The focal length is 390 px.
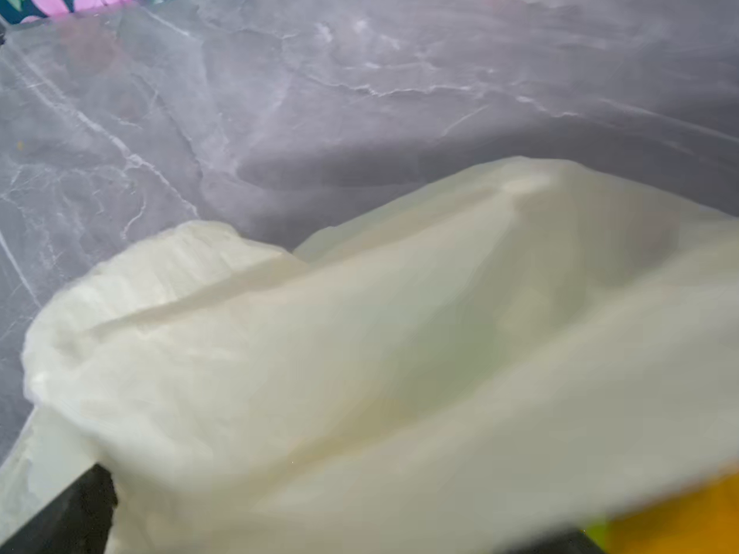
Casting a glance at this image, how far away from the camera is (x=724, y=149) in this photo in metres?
0.278

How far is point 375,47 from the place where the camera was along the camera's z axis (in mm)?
327

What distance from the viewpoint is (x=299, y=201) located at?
285 millimetres

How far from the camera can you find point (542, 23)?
321 millimetres

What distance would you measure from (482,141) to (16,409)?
377 millimetres

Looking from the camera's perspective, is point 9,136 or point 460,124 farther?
point 9,136

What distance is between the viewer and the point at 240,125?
1.023 feet

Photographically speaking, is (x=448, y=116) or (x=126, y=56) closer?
(x=448, y=116)

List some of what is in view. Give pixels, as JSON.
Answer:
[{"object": "bag", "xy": [370, 367]}]

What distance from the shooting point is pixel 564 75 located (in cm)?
30.5

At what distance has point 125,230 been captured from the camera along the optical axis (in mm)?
287

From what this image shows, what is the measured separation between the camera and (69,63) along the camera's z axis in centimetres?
35.3

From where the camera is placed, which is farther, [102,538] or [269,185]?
[269,185]

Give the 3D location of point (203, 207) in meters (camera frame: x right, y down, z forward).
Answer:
(-0.131, -0.051, 0.289)

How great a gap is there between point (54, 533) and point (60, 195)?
33.7 centimetres

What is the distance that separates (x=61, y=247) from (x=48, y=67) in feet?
0.694

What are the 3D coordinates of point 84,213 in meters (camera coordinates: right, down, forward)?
(-0.240, -0.050, 0.294)

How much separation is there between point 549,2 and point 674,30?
0.272ft
